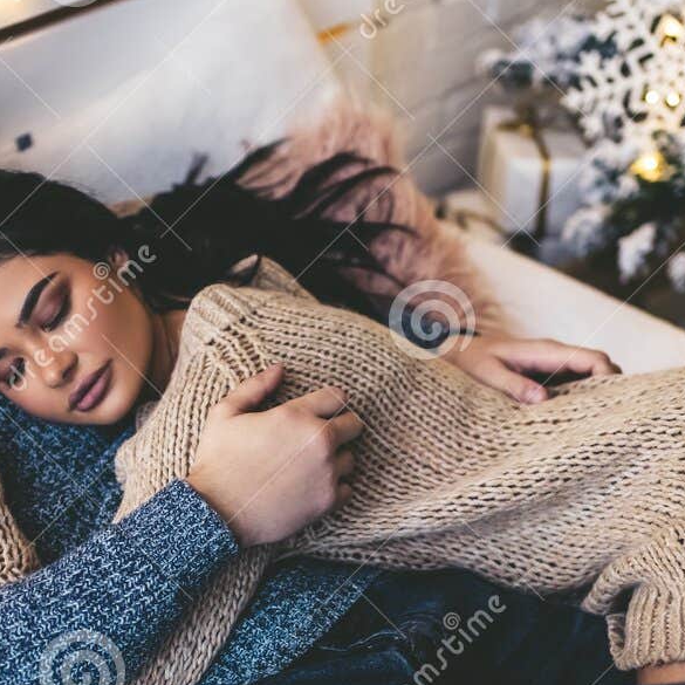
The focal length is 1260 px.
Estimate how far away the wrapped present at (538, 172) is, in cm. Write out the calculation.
Edge pixels: (510, 106), (510, 237)
Actual span: about 21.1 cm
Span in pixels = 237 - 106 = 131 px
Depth = focal length * actual span / span in pixels = 1260 * 21.1 / 131 = 202.9 cm
